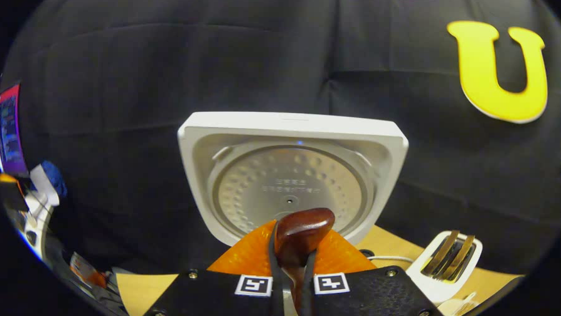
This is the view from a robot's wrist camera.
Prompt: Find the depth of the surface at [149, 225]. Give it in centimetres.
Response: 78.8cm

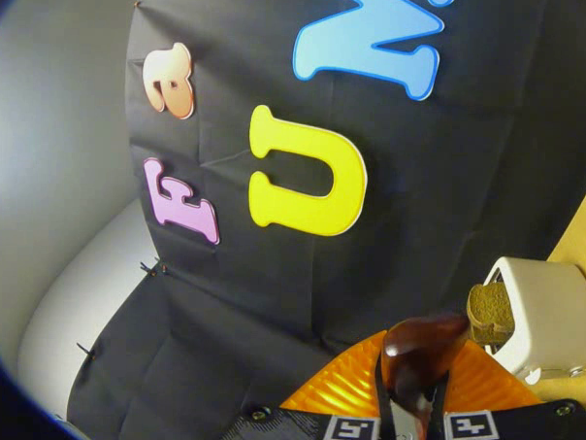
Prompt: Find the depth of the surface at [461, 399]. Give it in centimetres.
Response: 7.3cm

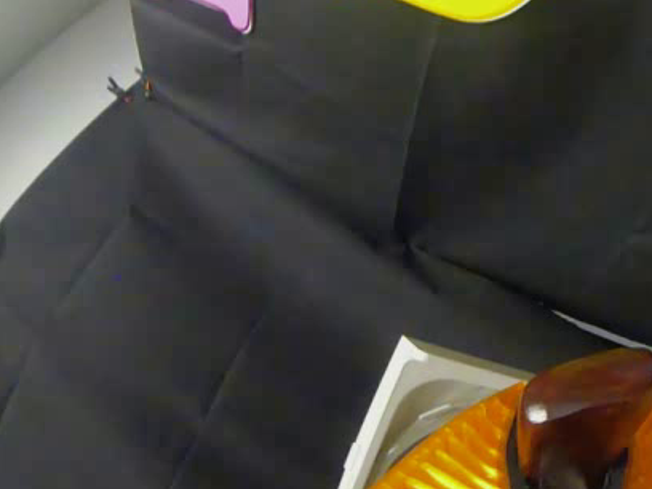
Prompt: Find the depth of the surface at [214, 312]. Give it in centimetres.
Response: 106.1cm

